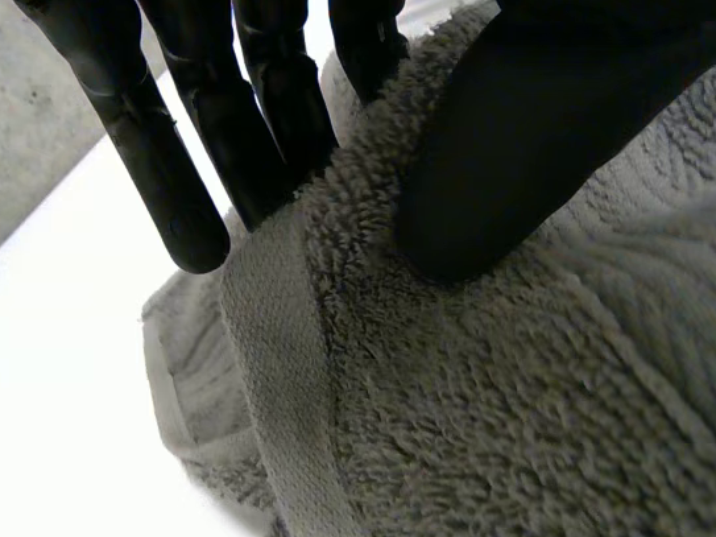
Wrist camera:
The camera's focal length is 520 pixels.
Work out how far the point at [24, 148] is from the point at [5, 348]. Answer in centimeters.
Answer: 30.5 cm
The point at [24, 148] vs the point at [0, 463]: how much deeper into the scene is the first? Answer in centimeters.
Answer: 29.7 cm
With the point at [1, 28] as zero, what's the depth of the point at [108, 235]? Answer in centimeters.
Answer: -15.7 cm
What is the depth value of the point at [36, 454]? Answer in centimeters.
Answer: 22.5 cm
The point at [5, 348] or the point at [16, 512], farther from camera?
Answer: The point at [5, 348]
